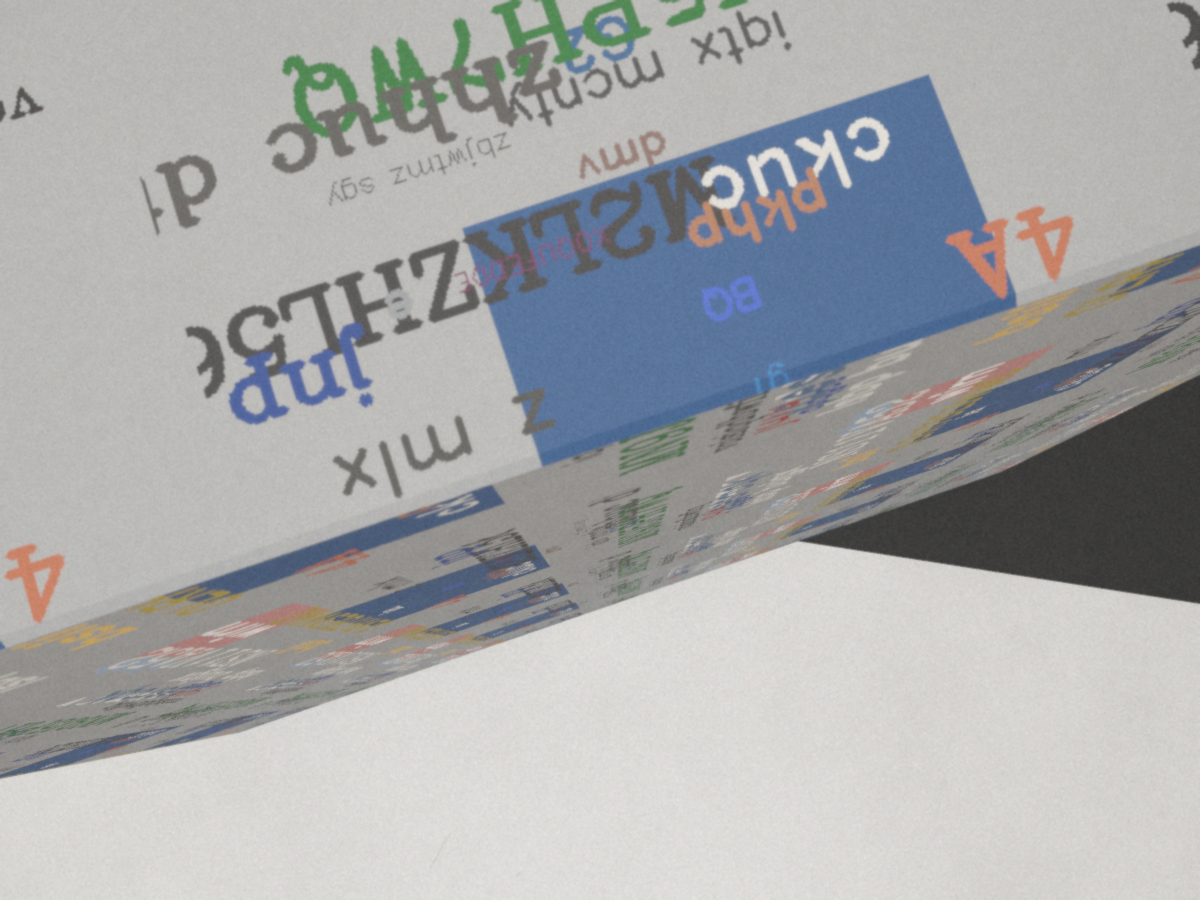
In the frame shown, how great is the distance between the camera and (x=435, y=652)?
289 millimetres

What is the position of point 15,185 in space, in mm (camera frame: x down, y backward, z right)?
(-18, -95, -40)

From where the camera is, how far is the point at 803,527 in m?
0.296

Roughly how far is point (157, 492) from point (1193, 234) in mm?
72

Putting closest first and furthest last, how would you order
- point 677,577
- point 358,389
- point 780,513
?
point 358,389 → point 780,513 → point 677,577

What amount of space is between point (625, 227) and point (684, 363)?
0.034ft

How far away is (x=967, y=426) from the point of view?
0.586ft

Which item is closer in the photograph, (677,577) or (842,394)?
(842,394)

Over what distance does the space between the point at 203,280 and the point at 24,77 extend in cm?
2.0

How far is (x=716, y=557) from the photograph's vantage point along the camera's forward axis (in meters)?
0.296

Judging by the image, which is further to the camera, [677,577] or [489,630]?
[677,577]

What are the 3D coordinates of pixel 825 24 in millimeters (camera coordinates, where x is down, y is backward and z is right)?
(-30, -96, 16)

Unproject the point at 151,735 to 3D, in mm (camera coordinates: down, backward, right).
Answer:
(50, -239, -78)

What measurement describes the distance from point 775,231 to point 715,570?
0.271m

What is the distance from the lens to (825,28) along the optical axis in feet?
0.314

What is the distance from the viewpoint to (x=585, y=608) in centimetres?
32.5

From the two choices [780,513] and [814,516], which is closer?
[780,513]

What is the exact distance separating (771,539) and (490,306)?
214mm

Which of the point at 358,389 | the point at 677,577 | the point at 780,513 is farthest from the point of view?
the point at 677,577

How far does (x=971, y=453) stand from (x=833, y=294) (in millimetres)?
154

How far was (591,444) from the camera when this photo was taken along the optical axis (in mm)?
92

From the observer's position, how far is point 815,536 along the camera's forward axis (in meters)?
0.361

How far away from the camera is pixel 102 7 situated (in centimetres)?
9.6
